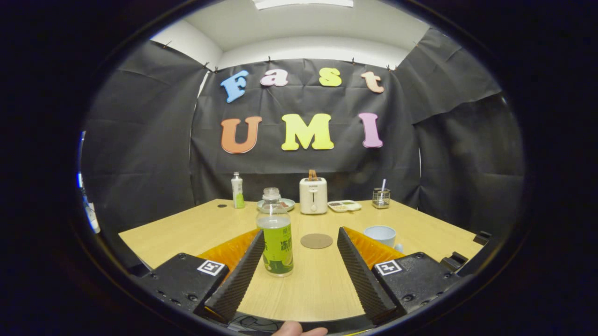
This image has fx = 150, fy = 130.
The Euclidean distance from the plate seen at column 287, row 202 to the wooden table seen at column 187, row 229 measures 553 mm.
distance from the white toaster seen at column 313, row 195 to the round brown coaster seen at column 316, row 241 is roughly 293 mm
In the real scene, the pale blue cup seen at column 380, row 234 and the bottle seen at column 275, row 234 are separated by 243 mm, point to point.
The camera is separated from the wooden table seen at column 187, row 229 by 368 mm.
Depth-wise, of the bottle seen at column 275, row 234 and pixel column 297, row 134, the nearer is the bottle seen at column 275, row 234.
distance from the shallow tray seen at column 344, row 205 to pixel column 373, row 103 is roughly 841 mm
Measured from the camera, the farther of the white toaster seen at column 313, row 195 and the plate seen at column 287, row 202 is the plate.
Measured in 3D, the distance from pixel column 403, row 142 to pixel column 311, row 213 is 868 mm.
